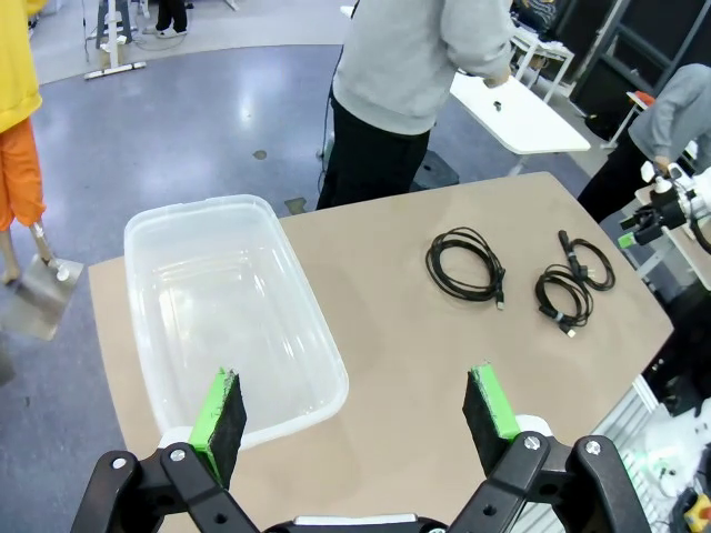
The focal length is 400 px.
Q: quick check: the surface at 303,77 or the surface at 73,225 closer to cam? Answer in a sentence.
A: Of the surface at 303,77 and the surface at 73,225, the one in front from the camera's view is the surface at 73,225.
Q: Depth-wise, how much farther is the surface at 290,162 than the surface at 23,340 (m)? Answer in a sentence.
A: The surface at 290,162 is farther from the camera than the surface at 23,340 by 1.03 m.
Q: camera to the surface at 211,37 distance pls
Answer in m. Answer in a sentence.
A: Along the camera's viewing axis, the surface at 211,37 is 2.89 m out.
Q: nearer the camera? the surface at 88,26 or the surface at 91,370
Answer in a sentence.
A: Comparing the surface at 88,26 and the surface at 91,370, the smaller distance from the camera belongs to the surface at 91,370.
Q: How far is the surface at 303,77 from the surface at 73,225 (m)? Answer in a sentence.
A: Measured point to point, the surface at 303,77 and the surface at 73,225 are 2.02 m apart.
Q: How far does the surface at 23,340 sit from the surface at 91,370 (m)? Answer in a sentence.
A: From the surface at 91,370 to the surface at 23,340 it is 0.34 m.
